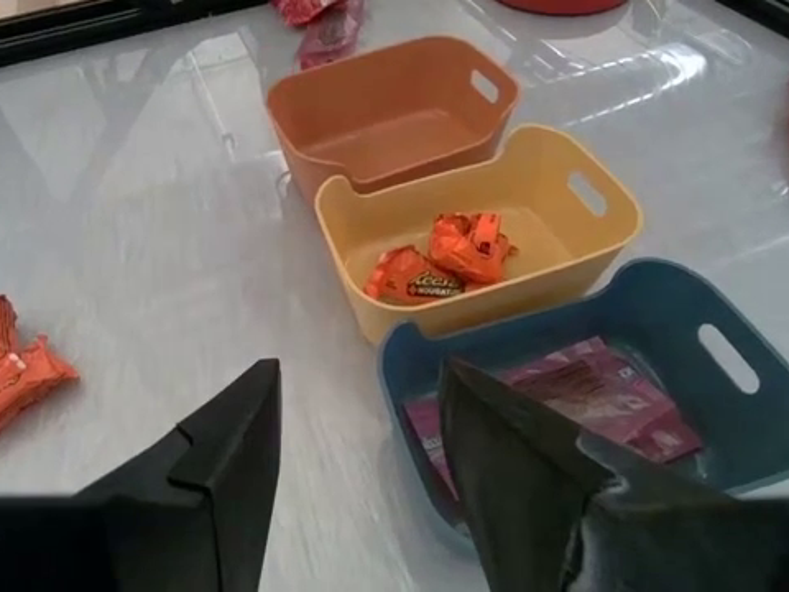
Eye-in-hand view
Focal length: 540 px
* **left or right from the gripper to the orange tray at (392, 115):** Right.
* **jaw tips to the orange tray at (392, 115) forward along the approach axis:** 34 centimeters.
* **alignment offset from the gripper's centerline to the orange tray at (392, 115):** Right: 5 centimeters and up: 4 centimeters.
